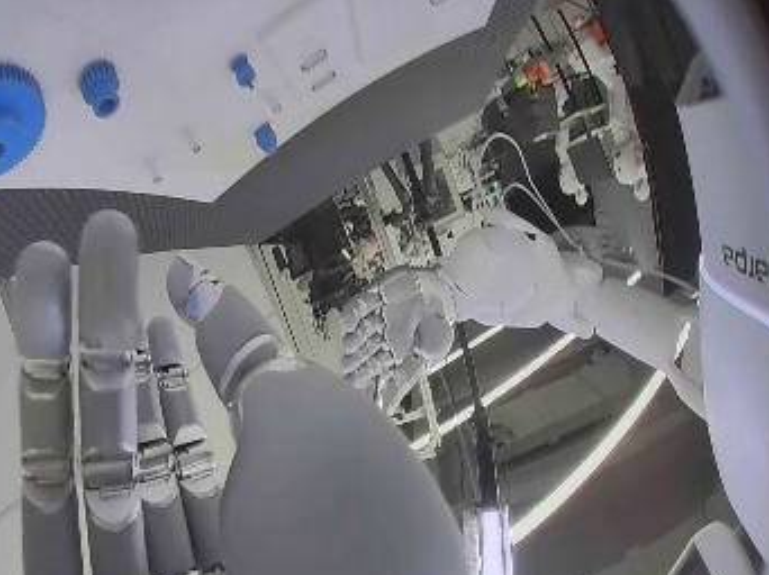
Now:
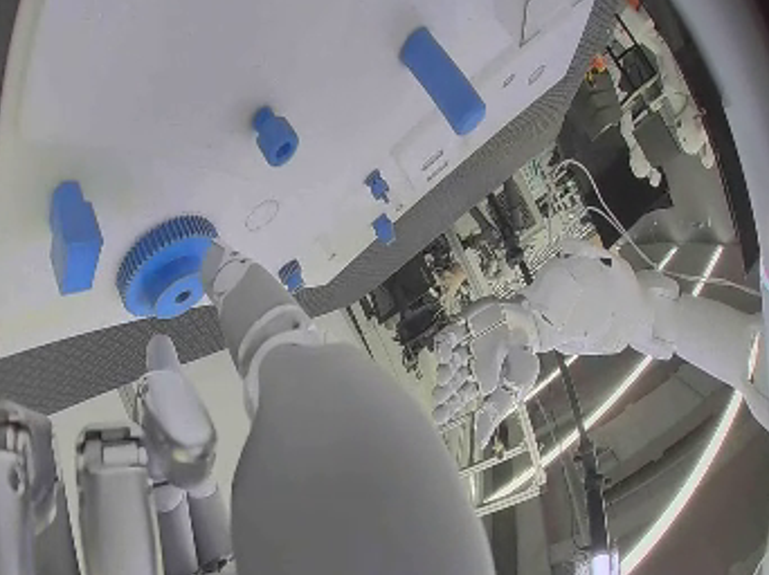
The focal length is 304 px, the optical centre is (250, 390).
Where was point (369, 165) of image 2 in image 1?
[232, 46]
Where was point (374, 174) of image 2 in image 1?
[240, 58]
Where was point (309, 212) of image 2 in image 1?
[160, 88]
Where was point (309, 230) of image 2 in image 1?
[165, 114]
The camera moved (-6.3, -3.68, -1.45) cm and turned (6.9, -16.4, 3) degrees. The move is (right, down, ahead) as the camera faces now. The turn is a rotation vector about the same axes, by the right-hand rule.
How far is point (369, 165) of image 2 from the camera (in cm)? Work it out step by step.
Same point in image 1: (232, 46)
Lens distortion: too large to triangulate
Depth by eye ≈ 19.1 cm
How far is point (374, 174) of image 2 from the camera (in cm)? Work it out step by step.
Same point in image 1: (240, 58)
Lens distortion: too large to triangulate
Depth by eye ≈ 20.3 cm
